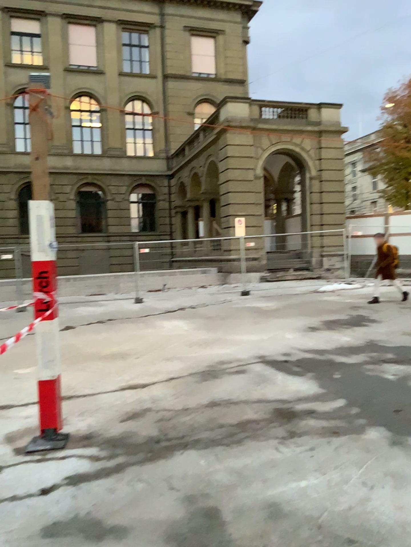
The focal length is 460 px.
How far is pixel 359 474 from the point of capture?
288 centimetres

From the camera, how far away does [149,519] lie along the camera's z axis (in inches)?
100

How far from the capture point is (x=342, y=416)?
3.87 m

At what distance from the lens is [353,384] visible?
464 cm

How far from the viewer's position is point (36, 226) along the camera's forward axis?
376cm

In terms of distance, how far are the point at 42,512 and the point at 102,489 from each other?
14.9 inches

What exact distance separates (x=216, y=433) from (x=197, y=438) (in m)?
0.17

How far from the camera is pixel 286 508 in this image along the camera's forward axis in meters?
2.56

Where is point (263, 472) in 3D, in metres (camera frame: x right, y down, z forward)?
(0.39, 1.35, 2.99)

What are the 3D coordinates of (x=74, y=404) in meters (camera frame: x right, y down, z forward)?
(-1.32, 1.39, 4.64)

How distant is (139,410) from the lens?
437cm

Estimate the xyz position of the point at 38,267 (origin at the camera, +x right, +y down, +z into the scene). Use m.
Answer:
(-1.39, 0.00, 3.82)

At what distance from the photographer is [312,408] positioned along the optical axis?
162 inches

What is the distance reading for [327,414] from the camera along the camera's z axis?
155 inches
